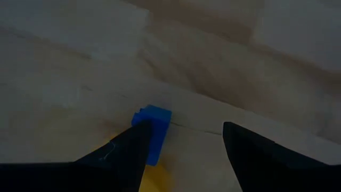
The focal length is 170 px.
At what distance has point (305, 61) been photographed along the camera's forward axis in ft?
0.42

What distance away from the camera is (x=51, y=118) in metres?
0.14

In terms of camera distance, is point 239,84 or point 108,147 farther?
point 239,84

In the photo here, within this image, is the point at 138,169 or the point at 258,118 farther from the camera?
the point at 258,118

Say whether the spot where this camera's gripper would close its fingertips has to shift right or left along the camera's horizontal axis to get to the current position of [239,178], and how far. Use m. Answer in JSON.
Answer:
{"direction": "right", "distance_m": 0.023}

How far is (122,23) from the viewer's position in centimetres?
12.7

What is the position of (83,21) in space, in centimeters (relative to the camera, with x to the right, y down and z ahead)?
(-6.6, -5.6, 12.7)

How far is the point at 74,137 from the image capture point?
0.461ft

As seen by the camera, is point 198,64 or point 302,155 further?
point 198,64

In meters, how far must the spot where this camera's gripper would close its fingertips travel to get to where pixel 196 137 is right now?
0.03

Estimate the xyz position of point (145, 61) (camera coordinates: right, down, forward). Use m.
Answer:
(-0.020, -0.027, 0.131)

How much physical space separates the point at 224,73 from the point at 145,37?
6.5 cm

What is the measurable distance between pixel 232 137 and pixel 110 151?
2.41 inches

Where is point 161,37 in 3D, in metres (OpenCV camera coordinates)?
(-0.008, -0.044, 0.128)

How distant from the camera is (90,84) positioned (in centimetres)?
13.4

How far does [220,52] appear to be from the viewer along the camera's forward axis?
129mm

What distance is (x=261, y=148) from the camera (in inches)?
2.74

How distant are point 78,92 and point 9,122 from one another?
0.06 meters

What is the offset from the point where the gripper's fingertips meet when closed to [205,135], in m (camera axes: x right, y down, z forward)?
(0.016, 0.012, 0.029)

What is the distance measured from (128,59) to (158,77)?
2.6 centimetres

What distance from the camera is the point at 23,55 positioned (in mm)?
132

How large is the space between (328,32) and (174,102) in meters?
0.12

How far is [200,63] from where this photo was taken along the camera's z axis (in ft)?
0.43

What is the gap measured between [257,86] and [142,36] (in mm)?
94

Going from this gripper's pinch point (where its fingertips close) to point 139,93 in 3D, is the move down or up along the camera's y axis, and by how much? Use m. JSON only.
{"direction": "up", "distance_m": 0.022}
